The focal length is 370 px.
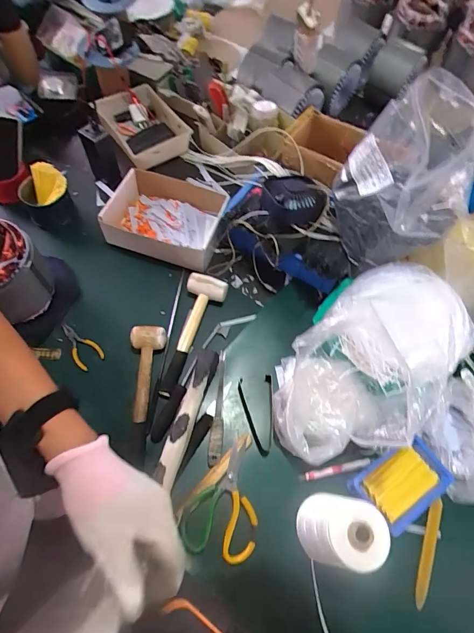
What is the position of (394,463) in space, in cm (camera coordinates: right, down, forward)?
(26.8, 25.1, 63.5)

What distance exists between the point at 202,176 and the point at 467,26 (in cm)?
85.9

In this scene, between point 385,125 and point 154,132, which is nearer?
point 385,125

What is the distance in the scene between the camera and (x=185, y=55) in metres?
1.165

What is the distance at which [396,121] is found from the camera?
0.643 metres

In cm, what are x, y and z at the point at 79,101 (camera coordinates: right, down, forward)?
(-43.0, -58.8, 101.6)

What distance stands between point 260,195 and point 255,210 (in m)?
0.042

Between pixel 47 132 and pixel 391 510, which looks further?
pixel 47 132

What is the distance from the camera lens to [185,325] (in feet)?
2.514

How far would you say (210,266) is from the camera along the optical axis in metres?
0.843

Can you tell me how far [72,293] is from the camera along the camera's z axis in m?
0.789

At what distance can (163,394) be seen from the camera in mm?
698

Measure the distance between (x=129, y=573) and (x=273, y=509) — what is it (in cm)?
38.5

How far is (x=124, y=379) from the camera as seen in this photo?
2.401 ft

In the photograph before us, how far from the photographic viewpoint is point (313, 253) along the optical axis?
0.749 metres

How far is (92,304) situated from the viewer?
2.646 ft

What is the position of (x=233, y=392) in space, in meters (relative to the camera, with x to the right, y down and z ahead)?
(-0.007, 0.144, 0.709)

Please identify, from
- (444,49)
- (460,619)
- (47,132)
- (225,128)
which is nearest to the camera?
(460,619)

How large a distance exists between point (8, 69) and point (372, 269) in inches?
45.54

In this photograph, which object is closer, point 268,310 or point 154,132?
point 268,310

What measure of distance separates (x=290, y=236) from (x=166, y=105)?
611 mm

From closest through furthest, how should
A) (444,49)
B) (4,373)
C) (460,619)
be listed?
(4,373) → (460,619) → (444,49)

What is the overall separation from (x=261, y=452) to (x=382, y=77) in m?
1.164
